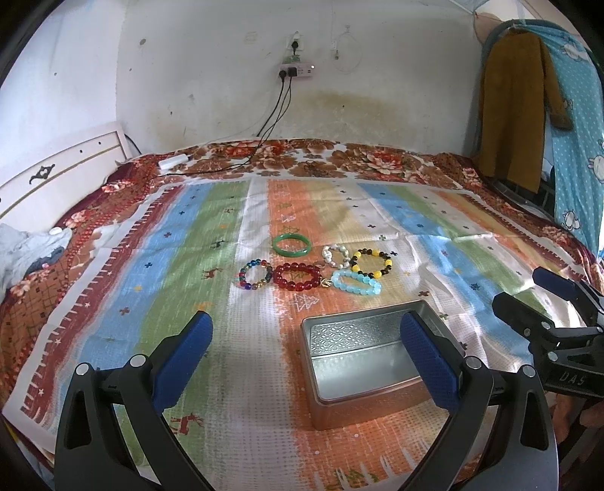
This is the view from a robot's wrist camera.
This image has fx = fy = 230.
Find a tin and give the pixel. (362, 363)
